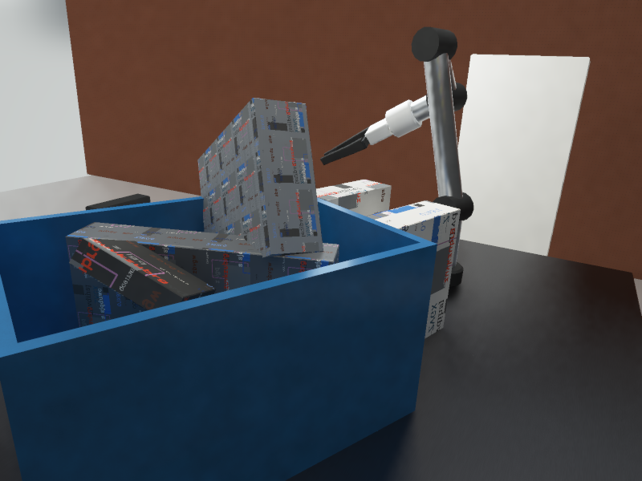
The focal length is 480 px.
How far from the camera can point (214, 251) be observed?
48.8 centimetres

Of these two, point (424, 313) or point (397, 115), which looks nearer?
point (424, 313)

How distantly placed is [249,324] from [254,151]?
7.30 inches

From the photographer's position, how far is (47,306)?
0.568 m

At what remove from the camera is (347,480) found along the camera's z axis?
48.3 cm

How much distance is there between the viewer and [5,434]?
0.522 m

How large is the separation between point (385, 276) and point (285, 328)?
0.121 m

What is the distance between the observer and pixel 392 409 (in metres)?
0.558

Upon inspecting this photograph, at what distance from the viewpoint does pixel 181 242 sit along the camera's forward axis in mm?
504

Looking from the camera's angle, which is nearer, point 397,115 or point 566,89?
point 397,115

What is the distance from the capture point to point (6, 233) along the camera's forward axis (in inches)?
20.48

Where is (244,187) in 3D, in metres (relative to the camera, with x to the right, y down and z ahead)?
(-0.083, -0.058, 0.516)

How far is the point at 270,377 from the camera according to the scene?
42.6 cm

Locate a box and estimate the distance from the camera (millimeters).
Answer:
[263,180], 475 millimeters

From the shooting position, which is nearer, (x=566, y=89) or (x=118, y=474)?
(x=118, y=474)

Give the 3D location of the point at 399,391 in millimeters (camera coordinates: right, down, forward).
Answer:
(91, 177, 555)

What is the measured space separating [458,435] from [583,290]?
1.815 ft

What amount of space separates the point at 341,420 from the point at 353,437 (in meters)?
0.038
